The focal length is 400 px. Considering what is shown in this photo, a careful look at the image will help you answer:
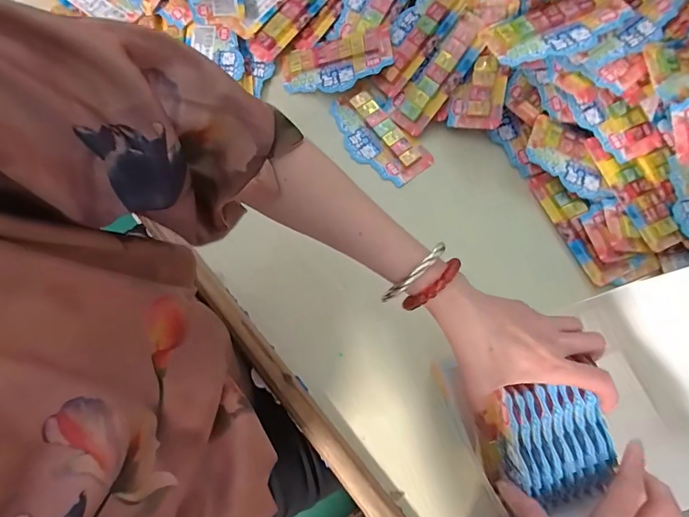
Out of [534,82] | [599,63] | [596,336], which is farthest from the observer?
[534,82]

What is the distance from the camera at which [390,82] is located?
508 millimetres

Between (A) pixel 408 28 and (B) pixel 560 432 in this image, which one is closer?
(B) pixel 560 432

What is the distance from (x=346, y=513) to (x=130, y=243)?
37.33 inches

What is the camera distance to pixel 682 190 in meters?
0.441

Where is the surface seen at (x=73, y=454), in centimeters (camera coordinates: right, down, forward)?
(-11.6, 8.4, 17.2)

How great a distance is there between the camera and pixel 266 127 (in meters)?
0.242

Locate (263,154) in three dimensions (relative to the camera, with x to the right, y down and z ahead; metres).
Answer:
(-0.050, -0.064, 0.247)

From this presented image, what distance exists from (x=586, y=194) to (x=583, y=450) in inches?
11.03

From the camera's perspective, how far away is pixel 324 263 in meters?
0.515

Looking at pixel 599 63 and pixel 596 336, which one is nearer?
pixel 596 336

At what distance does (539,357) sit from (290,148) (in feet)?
0.759

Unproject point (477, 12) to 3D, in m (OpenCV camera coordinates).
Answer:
(0.156, -0.289, 0.472)

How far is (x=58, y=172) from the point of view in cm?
17.3

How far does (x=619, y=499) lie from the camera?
295mm

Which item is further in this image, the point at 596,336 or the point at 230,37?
the point at 230,37

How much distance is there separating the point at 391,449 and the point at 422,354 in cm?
11.0

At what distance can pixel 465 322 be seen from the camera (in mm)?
295

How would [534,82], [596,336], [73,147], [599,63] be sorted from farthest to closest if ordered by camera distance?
[534,82]
[599,63]
[596,336]
[73,147]

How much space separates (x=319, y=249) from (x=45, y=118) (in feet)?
1.185

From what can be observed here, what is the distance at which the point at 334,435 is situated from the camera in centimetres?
42.3

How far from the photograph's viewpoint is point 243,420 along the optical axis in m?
0.327

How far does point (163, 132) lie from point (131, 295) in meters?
0.098
